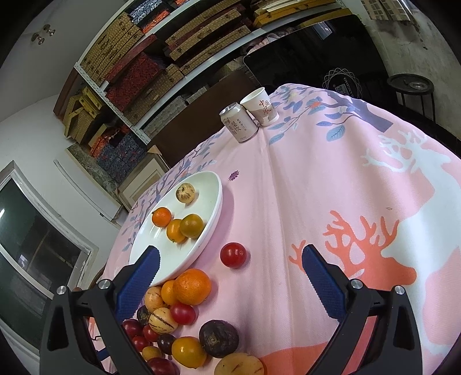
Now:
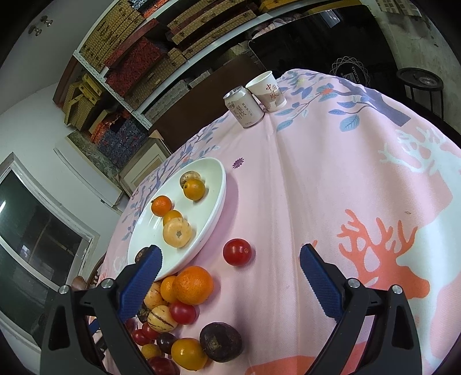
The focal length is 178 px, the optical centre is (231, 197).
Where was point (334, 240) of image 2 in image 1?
[320, 239]
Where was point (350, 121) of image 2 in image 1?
[336, 131]
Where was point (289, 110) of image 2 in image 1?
[281, 124]
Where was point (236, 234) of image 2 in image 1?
[232, 238]
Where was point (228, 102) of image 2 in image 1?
[223, 118]
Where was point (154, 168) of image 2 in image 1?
[153, 182]
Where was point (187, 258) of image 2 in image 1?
[186, 262]
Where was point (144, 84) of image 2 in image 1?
[143, 99]
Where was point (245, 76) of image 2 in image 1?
[240, 91]
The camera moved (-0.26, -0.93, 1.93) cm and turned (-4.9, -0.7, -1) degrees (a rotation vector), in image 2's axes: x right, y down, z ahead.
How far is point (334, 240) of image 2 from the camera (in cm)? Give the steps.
Match in image 1: (320, 239)
Lens distortion: too large to triangulate
Depth by eye ≈ 12.7 cm
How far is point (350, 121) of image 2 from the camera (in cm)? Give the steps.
Match in image 1: (336, 131)
Lens distortion: too large to triangulate
Depth by eye ≈ 18.9 cm
